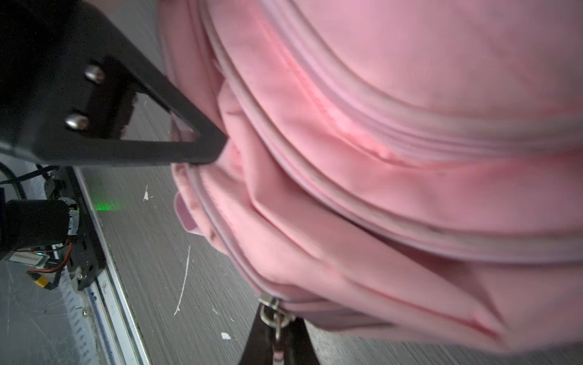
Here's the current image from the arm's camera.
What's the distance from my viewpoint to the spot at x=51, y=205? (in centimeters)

29.1

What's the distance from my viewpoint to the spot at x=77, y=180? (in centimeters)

33.7

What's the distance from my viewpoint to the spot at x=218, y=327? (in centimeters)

21.8

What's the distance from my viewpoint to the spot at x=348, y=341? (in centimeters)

16.9

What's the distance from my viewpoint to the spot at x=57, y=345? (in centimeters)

32.1

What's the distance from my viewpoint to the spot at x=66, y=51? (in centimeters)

8.6

